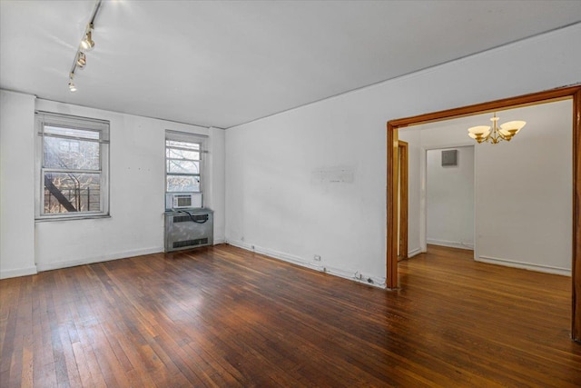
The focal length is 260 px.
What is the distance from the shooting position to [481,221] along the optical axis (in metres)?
4.70

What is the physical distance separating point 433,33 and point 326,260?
308 centimetres

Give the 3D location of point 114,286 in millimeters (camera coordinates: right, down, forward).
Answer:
(-2316, 1221, 3467)

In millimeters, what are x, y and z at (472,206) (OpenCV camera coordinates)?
(3928, 274, 5676)

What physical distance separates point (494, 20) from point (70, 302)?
5001 millimetres

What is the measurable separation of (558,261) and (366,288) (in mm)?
3104

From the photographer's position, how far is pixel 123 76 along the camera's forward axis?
127 inches

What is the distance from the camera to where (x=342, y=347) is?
213 centimetres

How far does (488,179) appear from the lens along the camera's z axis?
4.65m

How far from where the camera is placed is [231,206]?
606 centimetres

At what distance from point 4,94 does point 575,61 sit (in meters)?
6.66

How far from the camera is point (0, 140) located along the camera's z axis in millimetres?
3730

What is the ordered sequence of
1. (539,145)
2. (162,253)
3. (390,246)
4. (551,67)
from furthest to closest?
(162,253) → (539,145) → (390,246) → (551,67)

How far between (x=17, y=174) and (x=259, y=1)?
440 cm

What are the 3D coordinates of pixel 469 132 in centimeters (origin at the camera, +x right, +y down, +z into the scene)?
(278, -96, 408)

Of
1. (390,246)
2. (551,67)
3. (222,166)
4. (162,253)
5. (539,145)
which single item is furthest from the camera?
(222,166)

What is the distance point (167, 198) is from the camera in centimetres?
547

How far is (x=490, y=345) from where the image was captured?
215cm

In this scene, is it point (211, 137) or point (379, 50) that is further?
point (211, 137)

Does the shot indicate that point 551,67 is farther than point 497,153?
No

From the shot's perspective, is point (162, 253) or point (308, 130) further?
point (162, 253)

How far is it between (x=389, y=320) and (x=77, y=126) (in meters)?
5.52

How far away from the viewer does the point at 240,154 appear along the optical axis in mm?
5762
